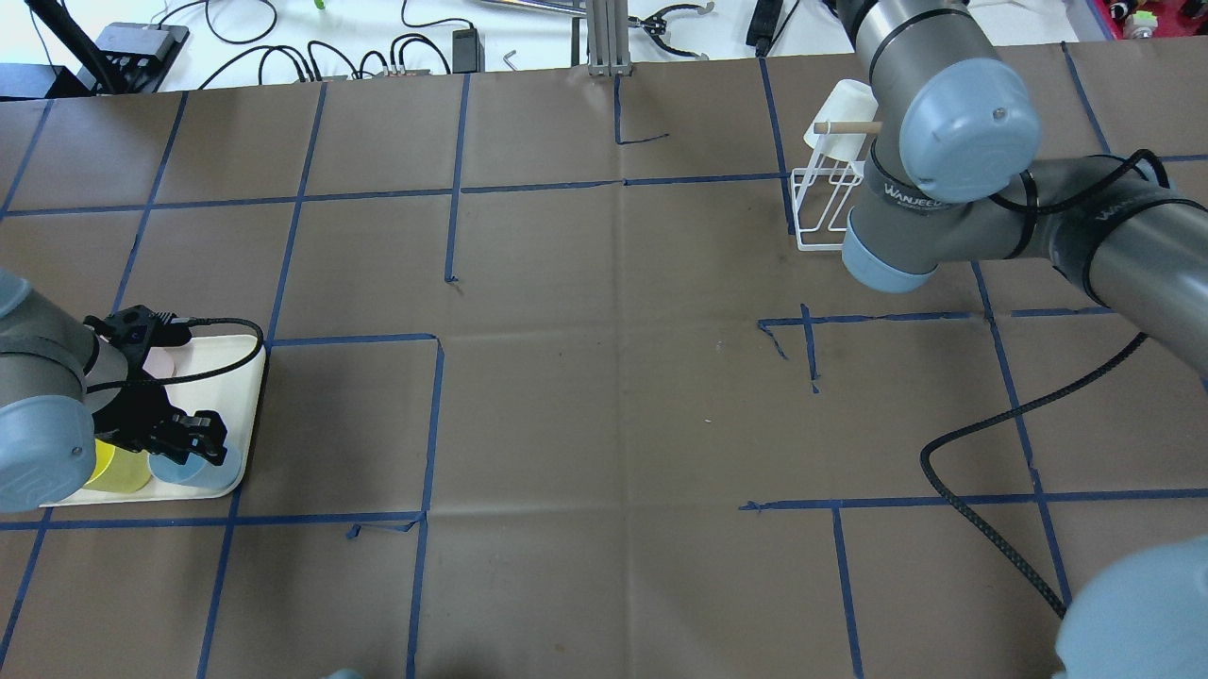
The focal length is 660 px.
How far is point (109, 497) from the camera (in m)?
0.82
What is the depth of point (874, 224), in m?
0.52
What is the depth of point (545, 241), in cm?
94.9
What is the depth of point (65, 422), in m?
0.47
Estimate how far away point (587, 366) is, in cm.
86.5
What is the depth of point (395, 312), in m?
0.91
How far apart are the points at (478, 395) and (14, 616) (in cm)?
58.9
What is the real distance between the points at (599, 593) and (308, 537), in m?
0.36
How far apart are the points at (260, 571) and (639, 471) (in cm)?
46.5
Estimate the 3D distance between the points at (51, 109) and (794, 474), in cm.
133.1
